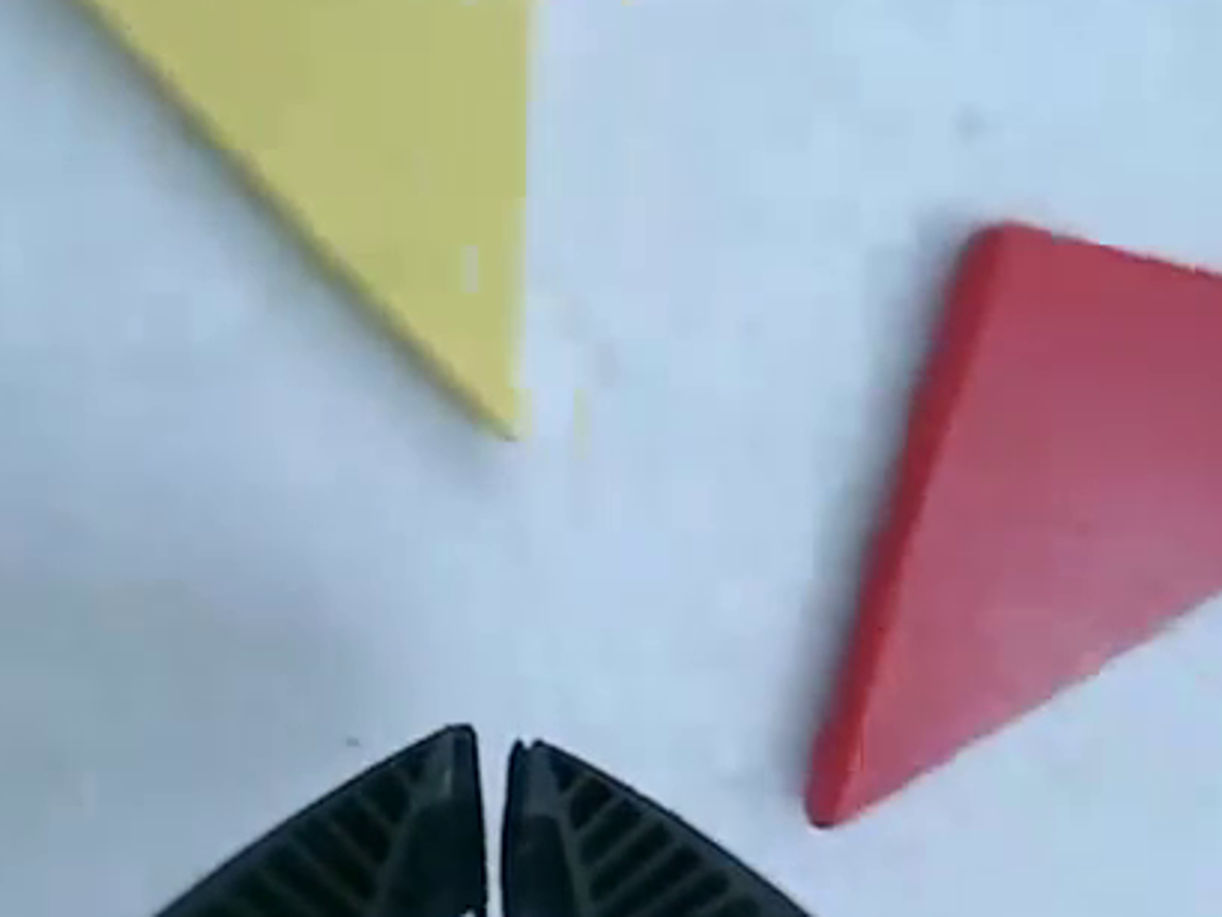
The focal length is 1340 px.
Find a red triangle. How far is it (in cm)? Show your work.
Pixel: (1124, 491)
Endpoints: (953, 266), (1170, 621)
Size in the image = sqrt((1170 - 953)^2 + (621 - 266)^2) = 416 px
Actual size: about 4.8 cm
Depth = focal length * actual size / size in the image = 1340 * 4.8 / 416 = 15.5 cm
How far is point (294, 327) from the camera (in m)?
0.147
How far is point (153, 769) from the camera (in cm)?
15.3
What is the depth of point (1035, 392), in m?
0.151
